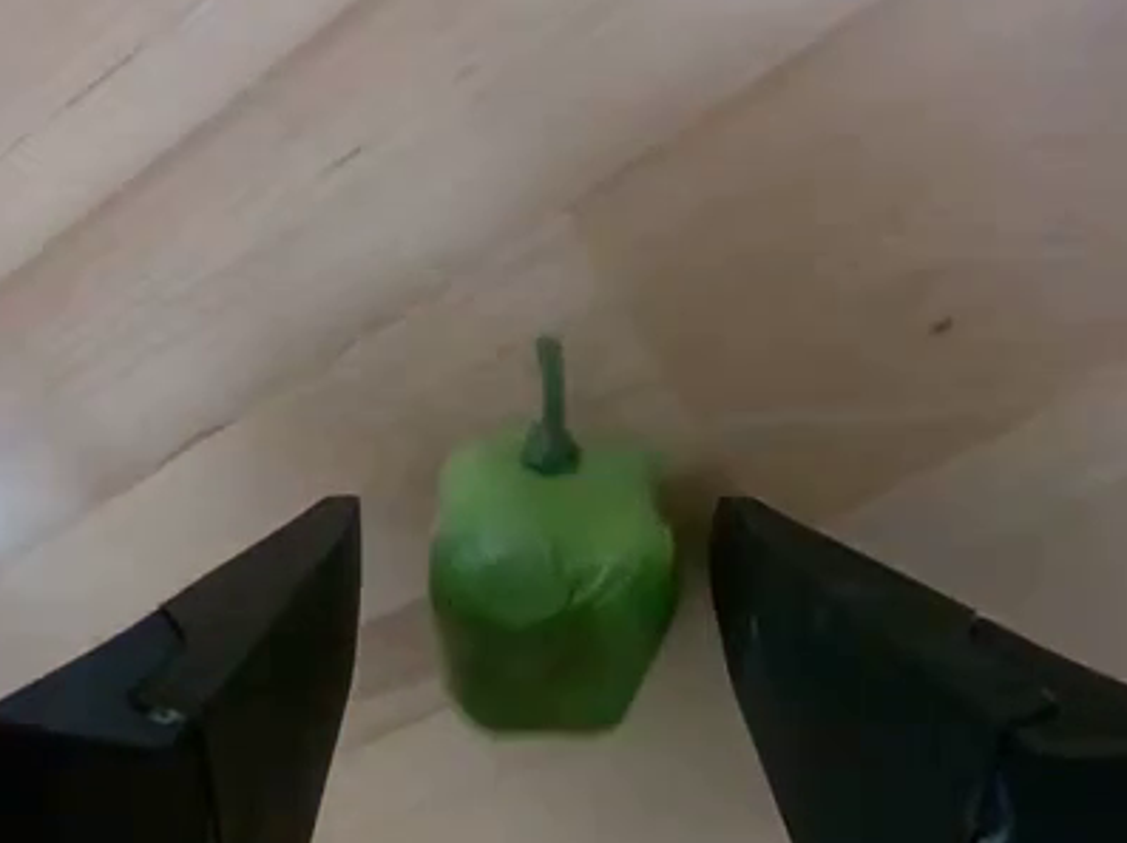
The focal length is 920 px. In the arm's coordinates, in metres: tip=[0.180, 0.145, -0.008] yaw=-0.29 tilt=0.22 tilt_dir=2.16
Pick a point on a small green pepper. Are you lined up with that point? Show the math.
Small green pepper: pixel (552, 605)
Where the gripper would land: (544, 542)
Offset right in the picture ≈ 0.003 m
Offset up in the picture ≈ 0.001 m
Picture right, in the arm's axes = (cos(yaw), sin(yaw)) = (cos(-0.29), sin(-0.29)) = (0.958, -0.286)
Picture up, in the arm's axes = (-sin(yaw), cos(yaw)) = (0.286, 0.958)
Move = offset right × picture right + offset up × picture up = 0.003 × (0.958, -0.286) + 0.001 × (0.286, 0.958) = (0.003, 0.000) m
New position = tip + move = (0.180, 0.145) + (0.003, 0.000) = (0.183, 0.145) m
Distance to move = √(0.003² + 0.000²) = 0.003 m
Lined up (within 0.02 m)? 0.003 < 0.02, so yes
